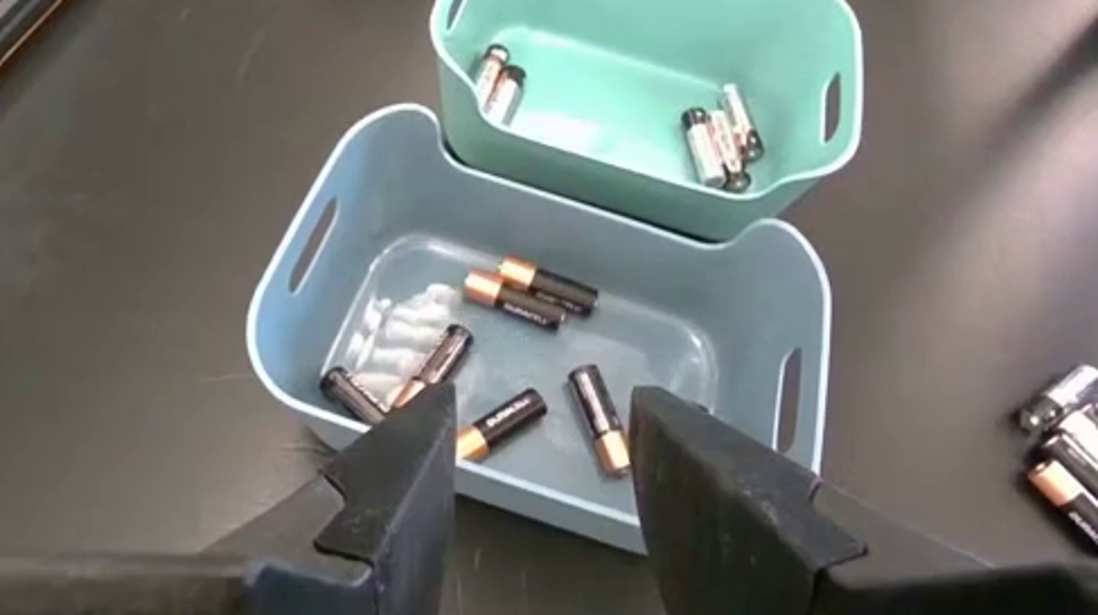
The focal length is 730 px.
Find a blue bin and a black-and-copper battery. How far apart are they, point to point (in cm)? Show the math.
Blue bin: pixel (709, 314), depth ≈ 34.0 cm
Black-and-copper battery: pixel (589, 384), depth ≈ 32.1 cm
Offset in the image plane ≈ 6.6 cm
Depth offset = 34.0 - 32.1 = 1.9 cm
Straight-line distance = sqrt(offset in the image plane^2 + depth offset^2) = sqrt(6.6^2 + 1.9^2) = 6.9 cm
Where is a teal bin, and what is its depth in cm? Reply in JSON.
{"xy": [639, 16], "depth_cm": 42.2}
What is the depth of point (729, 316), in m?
0.331
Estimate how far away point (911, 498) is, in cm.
32.7
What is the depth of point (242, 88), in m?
0.400
